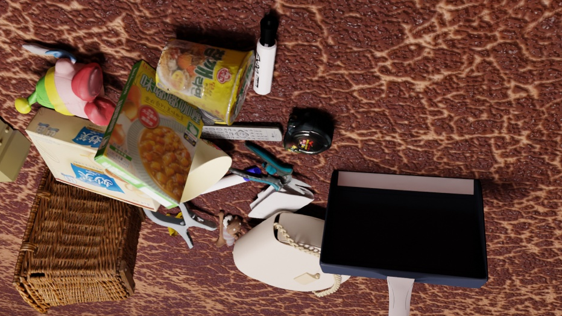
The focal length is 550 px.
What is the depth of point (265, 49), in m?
0.695
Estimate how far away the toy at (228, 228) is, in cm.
112.7
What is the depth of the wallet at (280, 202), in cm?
100.7
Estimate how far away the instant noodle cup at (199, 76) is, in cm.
71.5
